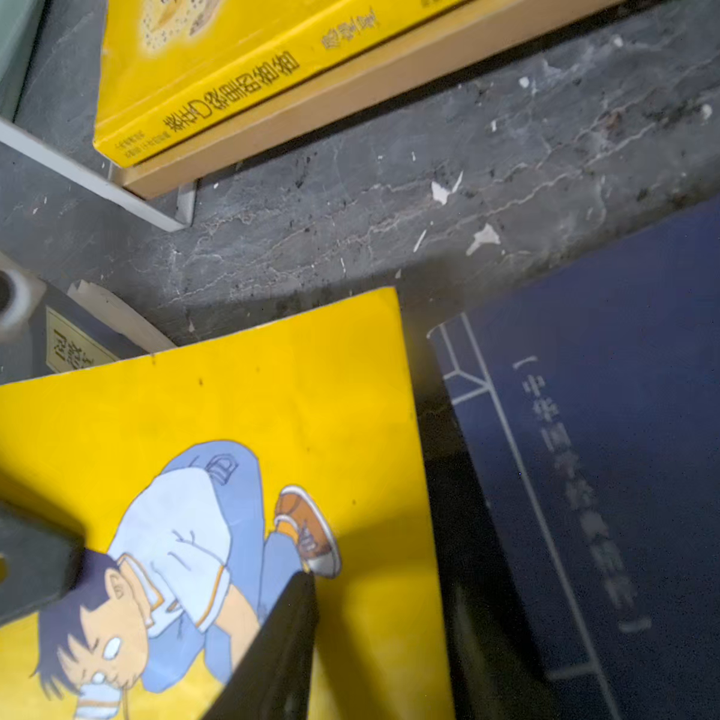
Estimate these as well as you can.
the yellow book at (228, 461) fingertip range: 2 inches.
the navy book at (716, 401) fingertip range: 3 inches.
